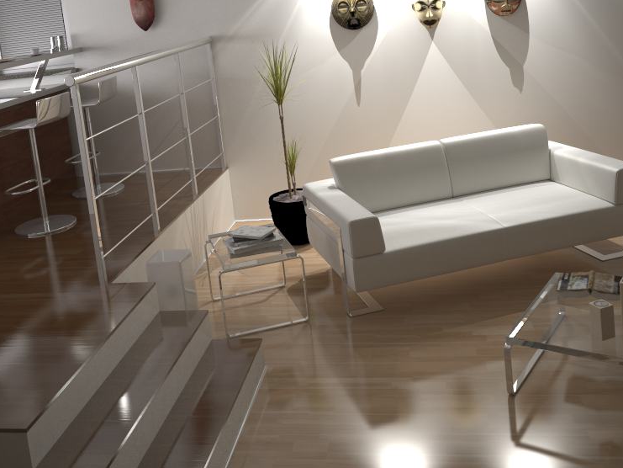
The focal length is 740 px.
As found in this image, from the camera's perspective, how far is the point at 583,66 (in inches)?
205

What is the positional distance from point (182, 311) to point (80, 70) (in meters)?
2.95

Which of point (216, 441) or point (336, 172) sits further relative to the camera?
point (336, 172)

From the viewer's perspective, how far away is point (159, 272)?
152 inches

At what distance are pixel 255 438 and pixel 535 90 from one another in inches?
132

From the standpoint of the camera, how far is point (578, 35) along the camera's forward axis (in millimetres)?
5142

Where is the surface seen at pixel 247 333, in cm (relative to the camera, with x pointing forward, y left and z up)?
(409, 34, -52)

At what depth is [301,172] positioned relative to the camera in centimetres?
579

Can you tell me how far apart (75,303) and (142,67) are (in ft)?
8.93

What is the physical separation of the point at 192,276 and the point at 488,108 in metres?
2.65

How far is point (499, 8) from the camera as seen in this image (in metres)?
5.11

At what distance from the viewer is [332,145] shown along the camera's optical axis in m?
5.68

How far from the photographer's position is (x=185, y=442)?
296 centimetres

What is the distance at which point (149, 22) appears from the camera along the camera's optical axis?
5.50 m

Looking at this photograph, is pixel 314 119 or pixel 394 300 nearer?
pixel 394 300

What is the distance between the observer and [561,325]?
3.31 meters

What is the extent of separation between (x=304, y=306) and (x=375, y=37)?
2165 mm

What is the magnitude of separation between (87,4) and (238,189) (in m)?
1.91

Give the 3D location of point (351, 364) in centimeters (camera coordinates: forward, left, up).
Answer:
(370, -18, -60)

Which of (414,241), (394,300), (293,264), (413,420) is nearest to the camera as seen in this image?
(413,420)

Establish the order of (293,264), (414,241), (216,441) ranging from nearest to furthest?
(216,441)
(414,241)
(293,264)

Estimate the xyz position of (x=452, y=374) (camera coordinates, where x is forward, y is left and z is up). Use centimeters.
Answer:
(352, -63, -61)

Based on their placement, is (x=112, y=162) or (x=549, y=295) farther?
(x=112, y=162)
